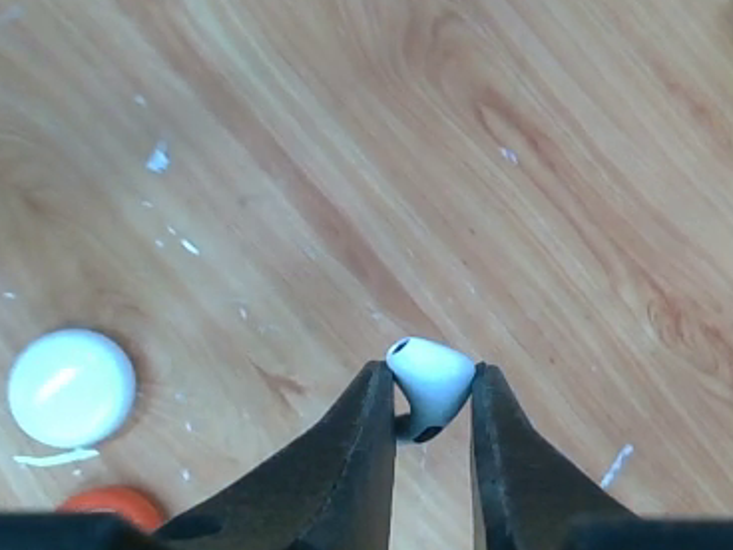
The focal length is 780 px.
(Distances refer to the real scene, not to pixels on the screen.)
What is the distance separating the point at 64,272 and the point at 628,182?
26.1cm

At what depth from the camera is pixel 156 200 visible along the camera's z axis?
1.187ft

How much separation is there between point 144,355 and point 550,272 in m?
0.188

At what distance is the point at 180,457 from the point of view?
352 millimetres

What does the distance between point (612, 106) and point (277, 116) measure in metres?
0.160

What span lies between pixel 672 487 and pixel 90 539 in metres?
0.364

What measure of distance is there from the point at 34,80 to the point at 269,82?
103mm

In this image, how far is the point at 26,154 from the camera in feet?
1.192

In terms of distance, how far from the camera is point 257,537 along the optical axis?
72mm

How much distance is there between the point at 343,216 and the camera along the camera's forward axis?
362mm

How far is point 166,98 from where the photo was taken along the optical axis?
36.6cm

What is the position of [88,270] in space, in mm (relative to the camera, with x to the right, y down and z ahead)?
(-121, -2, 359)

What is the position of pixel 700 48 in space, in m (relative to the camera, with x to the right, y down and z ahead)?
(0.166, -0.113, 0.369)

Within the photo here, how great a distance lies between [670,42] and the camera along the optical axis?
1.211ft

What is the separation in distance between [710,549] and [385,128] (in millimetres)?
343

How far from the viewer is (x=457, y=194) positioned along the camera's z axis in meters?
0.363

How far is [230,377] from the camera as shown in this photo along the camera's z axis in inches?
13.99

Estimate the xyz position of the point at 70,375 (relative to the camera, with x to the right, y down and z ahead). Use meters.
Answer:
(-0.120, 0.041, 0.334)
